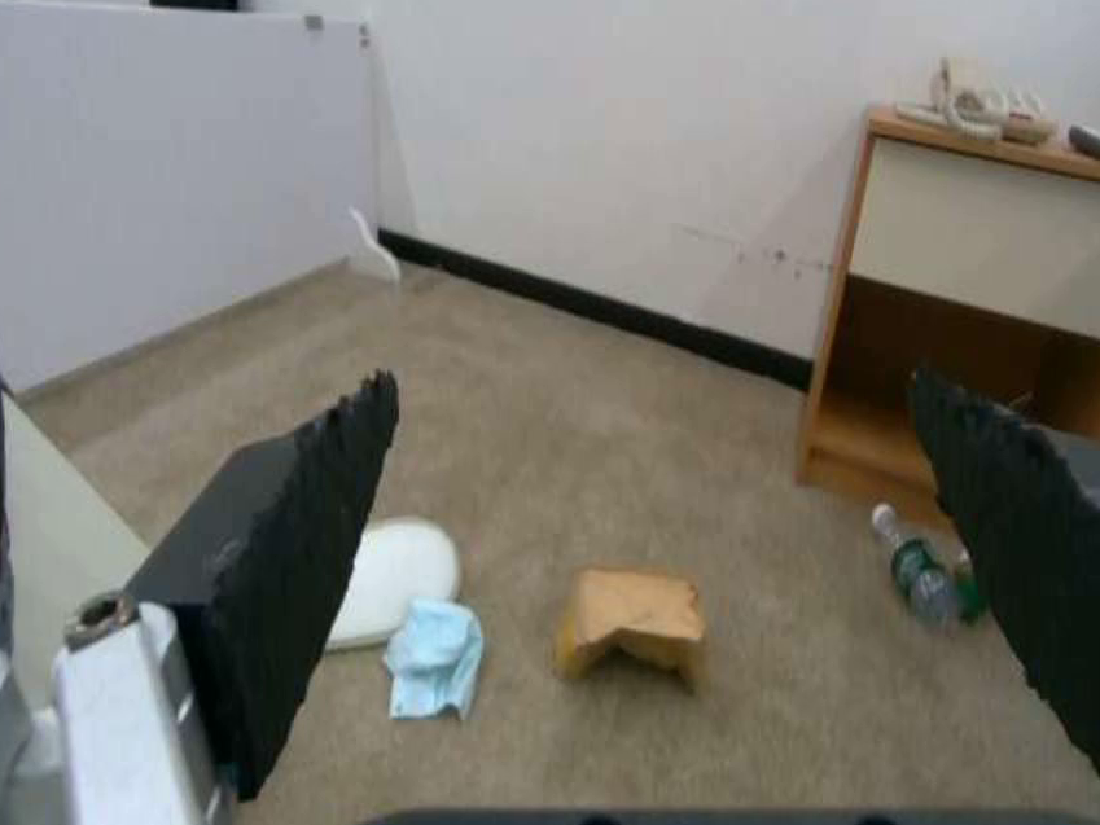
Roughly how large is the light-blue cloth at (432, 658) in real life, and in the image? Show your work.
Actual size ≈ 9.9 cm
Edge pixels: (385, 658), (481, 658)
Size in the image = 481 - 385 = 96 px
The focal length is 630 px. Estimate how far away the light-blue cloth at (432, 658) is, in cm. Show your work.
Distance = focal length * actual size / size in the image = 630 * 9.9 / 96 = 65.0 cm
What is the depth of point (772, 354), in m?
1.289
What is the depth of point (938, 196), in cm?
85.1
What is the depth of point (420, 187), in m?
1.495
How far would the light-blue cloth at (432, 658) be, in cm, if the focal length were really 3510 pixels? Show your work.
Distance = focal length * actual size / size in the image = 3510 * 9.9 / 96 = 362.0 cm
